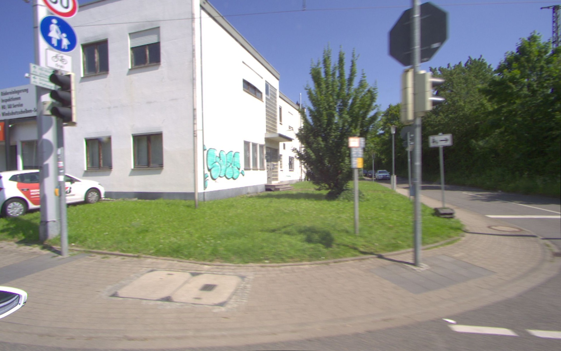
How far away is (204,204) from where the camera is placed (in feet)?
32.7

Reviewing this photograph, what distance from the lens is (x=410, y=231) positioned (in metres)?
6.35

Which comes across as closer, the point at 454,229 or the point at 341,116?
the point at 454,229

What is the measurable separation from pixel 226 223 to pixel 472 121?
29.2 meters

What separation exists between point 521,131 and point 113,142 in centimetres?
2512

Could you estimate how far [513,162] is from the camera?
2272 cm

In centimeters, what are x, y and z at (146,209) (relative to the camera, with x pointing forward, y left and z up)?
(862, 404, -82)

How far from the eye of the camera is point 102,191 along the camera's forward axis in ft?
38.3

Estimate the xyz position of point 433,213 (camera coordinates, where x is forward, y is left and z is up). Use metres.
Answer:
(9.31, -4.94, -1.00)

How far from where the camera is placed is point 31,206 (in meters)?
9.28

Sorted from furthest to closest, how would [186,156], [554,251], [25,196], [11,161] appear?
[11,161], [186,156], [25,196], [554,251]

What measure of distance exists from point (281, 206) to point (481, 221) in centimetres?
614

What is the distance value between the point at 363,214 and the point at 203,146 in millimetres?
7060

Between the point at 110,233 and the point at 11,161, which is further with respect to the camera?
the point at 11,161

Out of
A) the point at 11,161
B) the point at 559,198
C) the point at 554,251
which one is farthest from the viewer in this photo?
the point at 11,161

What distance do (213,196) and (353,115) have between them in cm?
682

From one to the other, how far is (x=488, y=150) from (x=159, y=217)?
28.4 metres

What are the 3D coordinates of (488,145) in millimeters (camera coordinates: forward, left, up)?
(26118, -18888, 3059)

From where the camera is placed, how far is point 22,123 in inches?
597

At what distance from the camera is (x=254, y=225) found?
22.4 feet

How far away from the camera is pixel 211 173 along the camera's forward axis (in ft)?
41.7

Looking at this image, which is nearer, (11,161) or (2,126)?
(2,126)

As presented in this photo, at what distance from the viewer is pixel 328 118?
1169 cm
